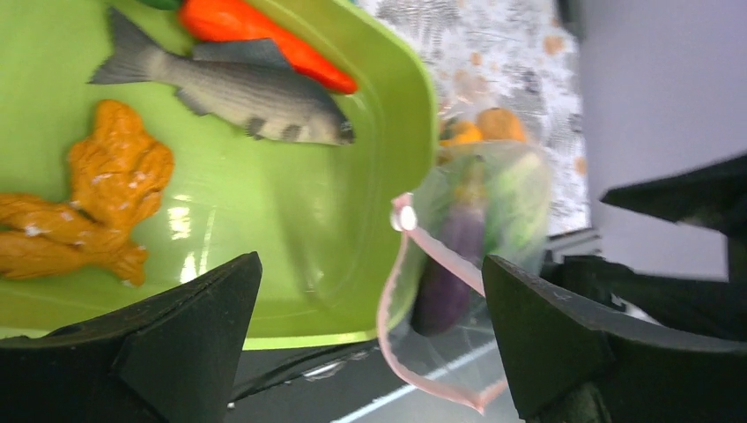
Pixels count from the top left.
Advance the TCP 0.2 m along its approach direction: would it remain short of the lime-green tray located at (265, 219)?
No
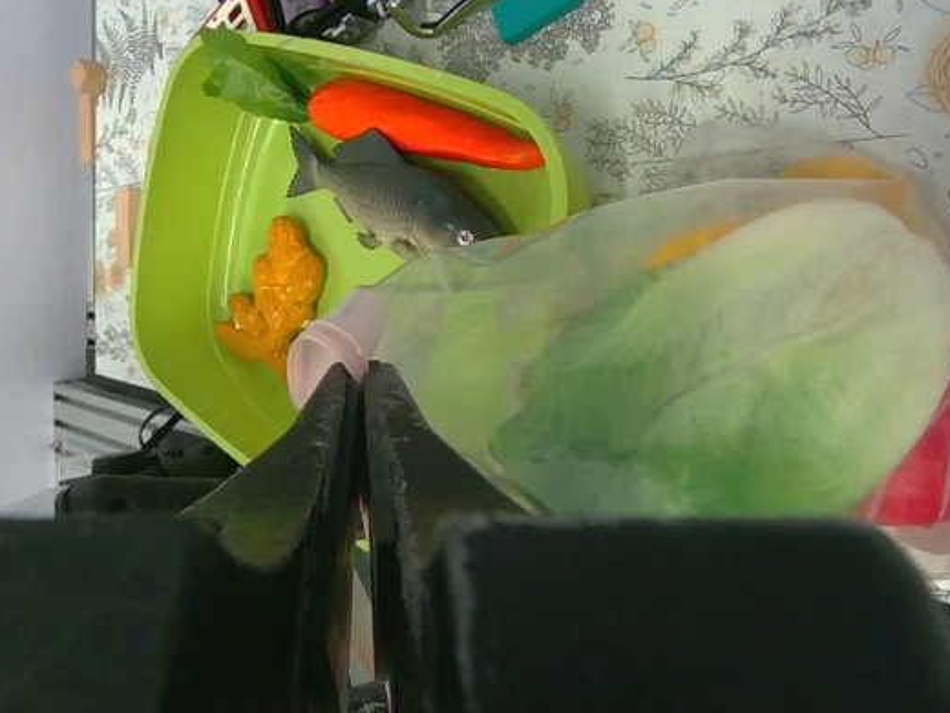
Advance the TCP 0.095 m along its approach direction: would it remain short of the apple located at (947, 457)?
No
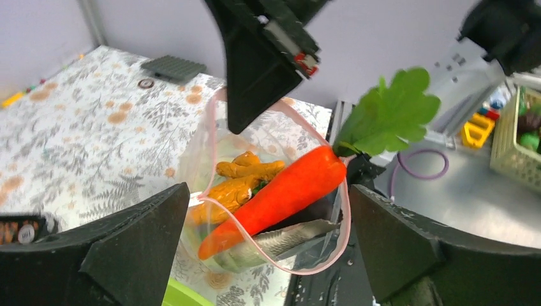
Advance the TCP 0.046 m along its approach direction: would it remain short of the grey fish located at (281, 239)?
No
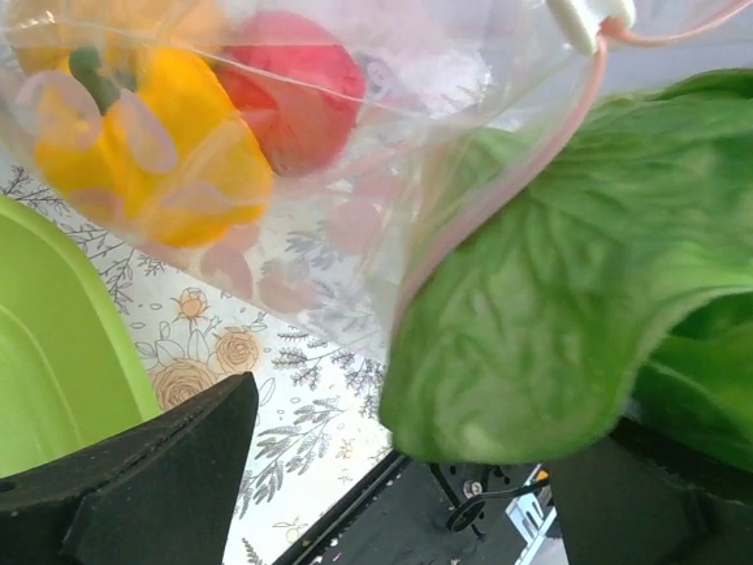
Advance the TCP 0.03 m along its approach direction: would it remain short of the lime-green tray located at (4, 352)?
Yes
